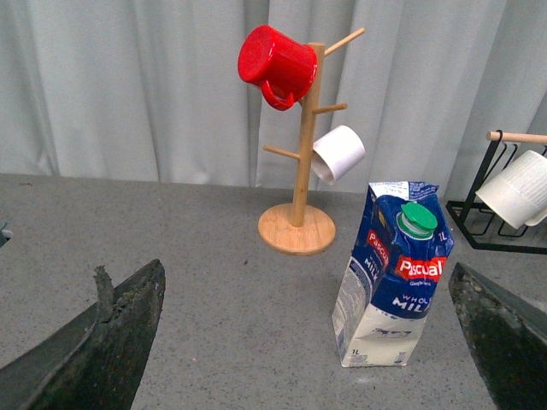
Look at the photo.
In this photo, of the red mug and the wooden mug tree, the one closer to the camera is the red mug.
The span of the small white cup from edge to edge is 87 millimetres.
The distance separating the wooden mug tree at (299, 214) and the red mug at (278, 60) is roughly 258 millimetres.
